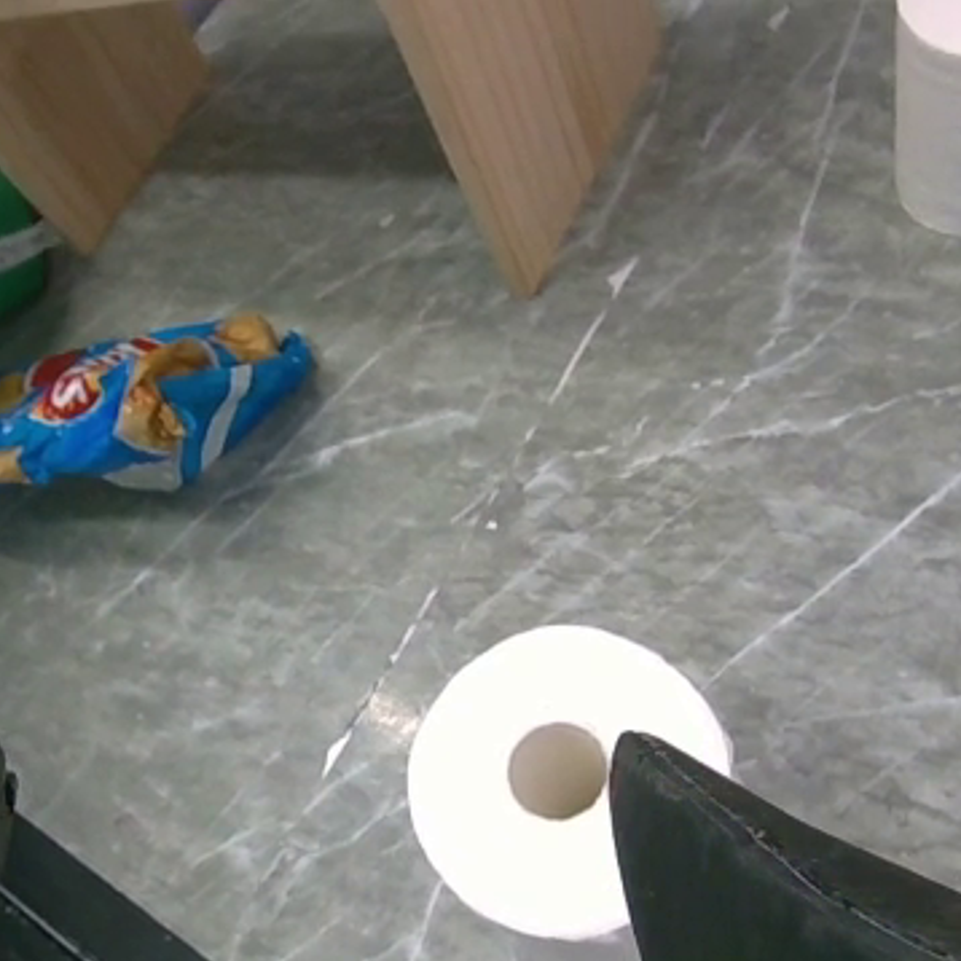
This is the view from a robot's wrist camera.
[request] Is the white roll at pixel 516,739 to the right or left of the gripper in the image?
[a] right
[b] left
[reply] [a] right
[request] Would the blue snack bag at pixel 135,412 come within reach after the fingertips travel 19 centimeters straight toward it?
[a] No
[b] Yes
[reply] [a] No
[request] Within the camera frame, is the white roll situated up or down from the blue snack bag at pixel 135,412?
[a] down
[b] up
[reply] [a] down
